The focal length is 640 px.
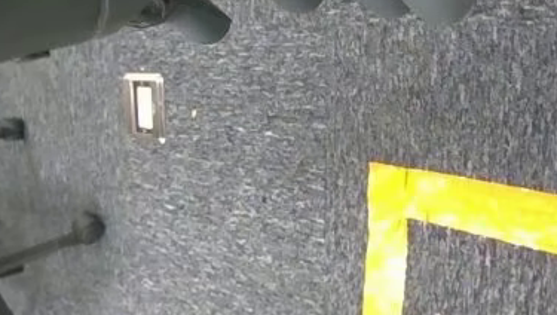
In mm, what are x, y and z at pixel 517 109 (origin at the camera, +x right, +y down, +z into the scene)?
(187, -38, 496)

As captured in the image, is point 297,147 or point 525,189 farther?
point 297,147

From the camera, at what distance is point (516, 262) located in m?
0.508

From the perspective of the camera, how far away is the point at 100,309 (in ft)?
3.185

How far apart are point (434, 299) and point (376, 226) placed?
0.085 m

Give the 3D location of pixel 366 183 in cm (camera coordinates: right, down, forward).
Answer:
(8.4, 2.5, 60.9)

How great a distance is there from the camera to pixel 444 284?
557mm

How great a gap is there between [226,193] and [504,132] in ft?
1.135

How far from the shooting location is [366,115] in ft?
1.967

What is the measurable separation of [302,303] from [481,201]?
0.810ft

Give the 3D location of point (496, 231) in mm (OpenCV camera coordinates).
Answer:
(178, 60, 517)

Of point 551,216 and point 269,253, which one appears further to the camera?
point 269,253

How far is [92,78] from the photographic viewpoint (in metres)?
0.913

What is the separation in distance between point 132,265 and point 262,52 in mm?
386

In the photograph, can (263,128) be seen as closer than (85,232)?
Yes

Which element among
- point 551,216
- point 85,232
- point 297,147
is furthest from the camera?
point 85,232

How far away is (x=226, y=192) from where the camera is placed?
0.747 meters

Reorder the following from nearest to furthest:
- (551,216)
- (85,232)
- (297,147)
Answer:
(551,216) → (297,147) → (85,232)

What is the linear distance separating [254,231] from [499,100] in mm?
324

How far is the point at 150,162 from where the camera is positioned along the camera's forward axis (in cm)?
84.4

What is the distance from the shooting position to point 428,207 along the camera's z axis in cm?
56.0

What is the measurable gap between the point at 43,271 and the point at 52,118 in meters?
0.268

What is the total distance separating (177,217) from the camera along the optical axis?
817 mm
